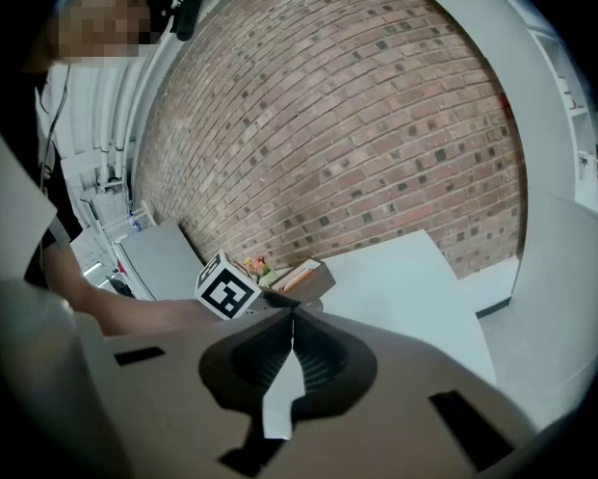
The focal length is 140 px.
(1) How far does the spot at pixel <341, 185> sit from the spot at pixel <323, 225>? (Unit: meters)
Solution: 0.193
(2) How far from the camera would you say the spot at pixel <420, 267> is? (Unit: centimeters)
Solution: 34.0
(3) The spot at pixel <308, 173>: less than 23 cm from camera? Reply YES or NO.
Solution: NO
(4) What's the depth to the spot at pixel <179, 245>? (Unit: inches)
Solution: 40.1
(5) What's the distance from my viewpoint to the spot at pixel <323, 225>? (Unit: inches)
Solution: 25.9
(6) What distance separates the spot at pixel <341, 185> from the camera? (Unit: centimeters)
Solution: 55.1
